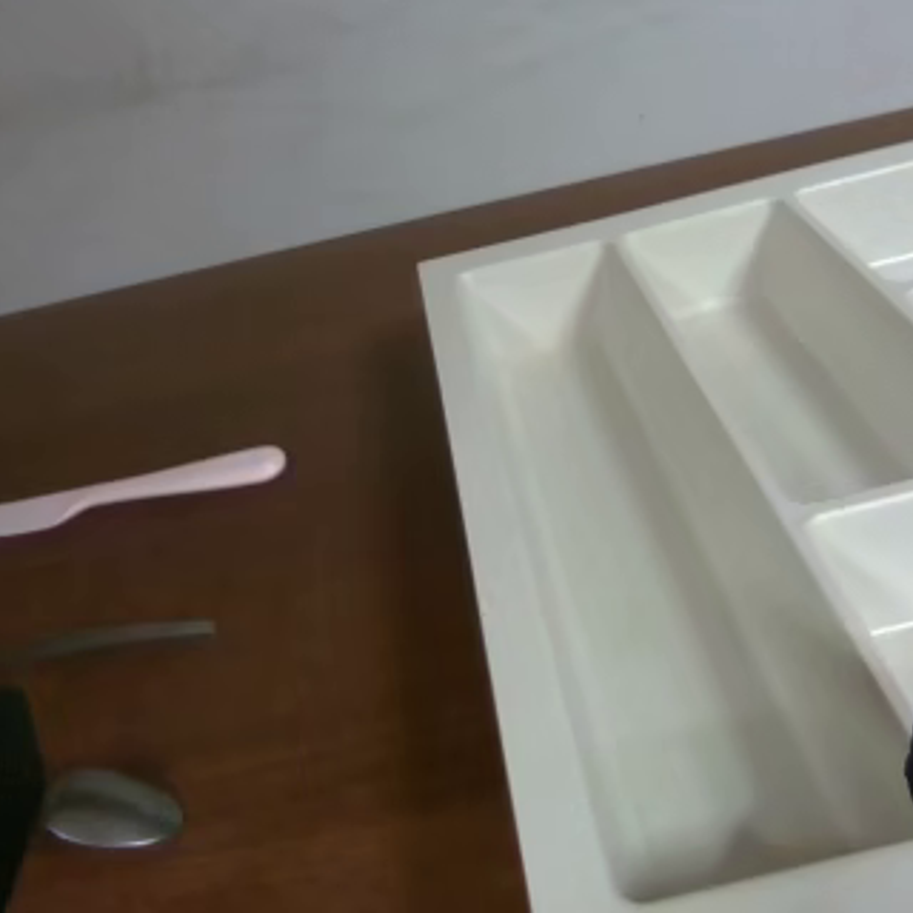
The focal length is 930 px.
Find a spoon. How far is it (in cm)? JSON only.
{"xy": [109, 811], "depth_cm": 28.0}
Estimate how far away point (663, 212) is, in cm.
43.8
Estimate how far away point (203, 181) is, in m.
0.58
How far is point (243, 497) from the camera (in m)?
0.40
